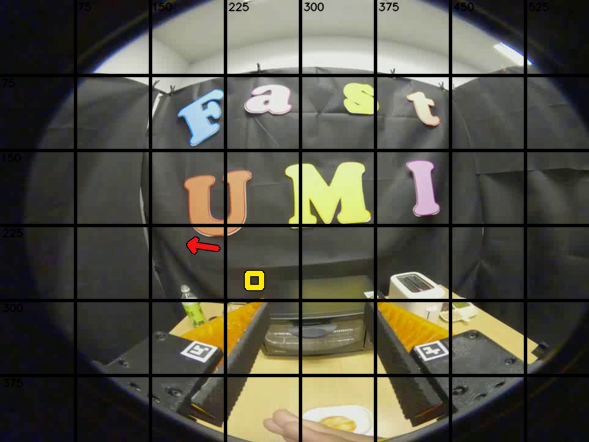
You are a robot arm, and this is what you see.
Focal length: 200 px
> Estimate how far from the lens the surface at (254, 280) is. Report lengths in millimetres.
That's 740 mm.
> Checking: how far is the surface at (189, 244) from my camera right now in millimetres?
Looks like 741 mm.
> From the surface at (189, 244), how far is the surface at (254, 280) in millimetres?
328 mm
